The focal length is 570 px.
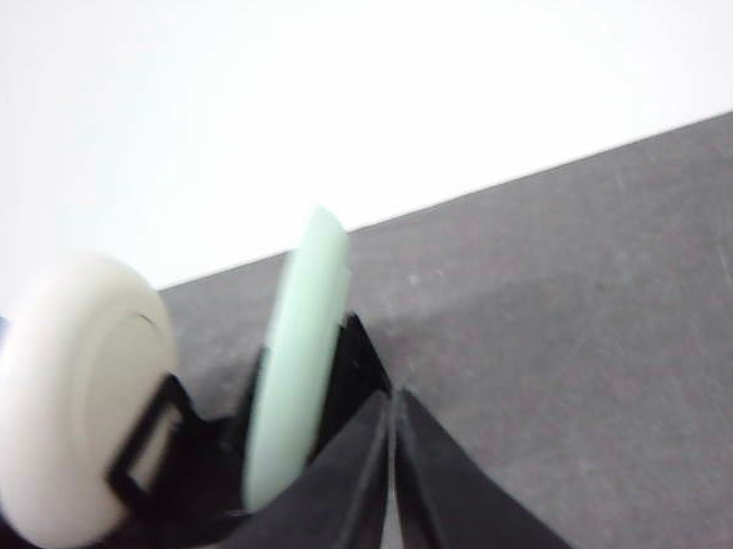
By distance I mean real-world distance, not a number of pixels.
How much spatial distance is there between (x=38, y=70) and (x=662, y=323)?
76.1 cm

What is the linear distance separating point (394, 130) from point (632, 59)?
285mm

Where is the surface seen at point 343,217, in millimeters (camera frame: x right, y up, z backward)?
(-32, 79, -788)

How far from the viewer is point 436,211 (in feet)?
2.420

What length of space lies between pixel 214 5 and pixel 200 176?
0.215 m

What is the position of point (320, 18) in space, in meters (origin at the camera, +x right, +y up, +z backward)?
(-0.053, 0.297, -0.666)

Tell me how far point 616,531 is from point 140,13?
2.339ft

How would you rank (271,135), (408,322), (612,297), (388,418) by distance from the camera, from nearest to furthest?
(388,418)
(612,297)
(408,322)
(271,135)

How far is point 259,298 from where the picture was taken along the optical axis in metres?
0.717

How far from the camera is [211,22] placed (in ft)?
2.250

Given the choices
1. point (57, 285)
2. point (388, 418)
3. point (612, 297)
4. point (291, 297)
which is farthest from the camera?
point (612, 297)

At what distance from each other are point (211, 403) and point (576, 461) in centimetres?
34.7

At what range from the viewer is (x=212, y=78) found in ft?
2.355

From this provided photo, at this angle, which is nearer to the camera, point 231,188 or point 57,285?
point 57,285

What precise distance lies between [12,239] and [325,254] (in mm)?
723

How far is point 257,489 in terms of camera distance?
1.023ft

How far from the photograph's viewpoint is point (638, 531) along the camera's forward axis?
11.33 inches

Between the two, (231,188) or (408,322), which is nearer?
(408,322)

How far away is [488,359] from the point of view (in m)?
0.446

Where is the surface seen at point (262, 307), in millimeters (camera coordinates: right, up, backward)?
(-125, -39, -692)

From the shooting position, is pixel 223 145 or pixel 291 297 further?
pixel 223 145

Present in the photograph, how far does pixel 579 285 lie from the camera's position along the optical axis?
0.482 m

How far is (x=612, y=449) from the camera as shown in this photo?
1.094 feet
